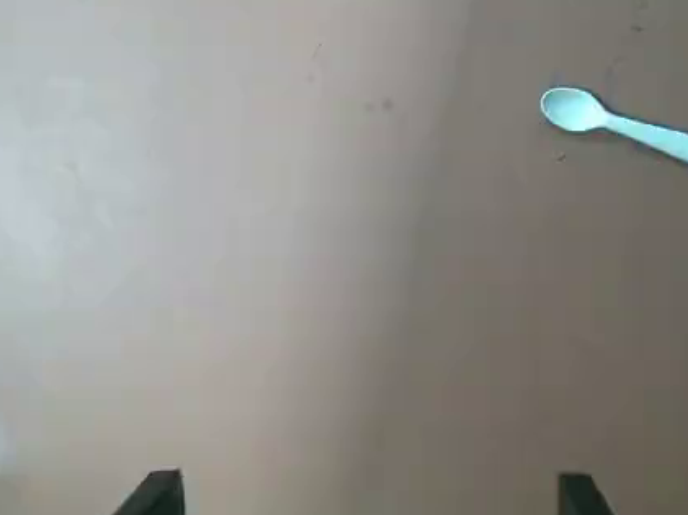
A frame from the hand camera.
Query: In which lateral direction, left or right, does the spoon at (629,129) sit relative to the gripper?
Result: It's right for the spoon at (629,129).
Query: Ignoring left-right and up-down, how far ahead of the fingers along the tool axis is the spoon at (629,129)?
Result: Looks like 385 mm.
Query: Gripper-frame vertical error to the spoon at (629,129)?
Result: Move 117 mm up.
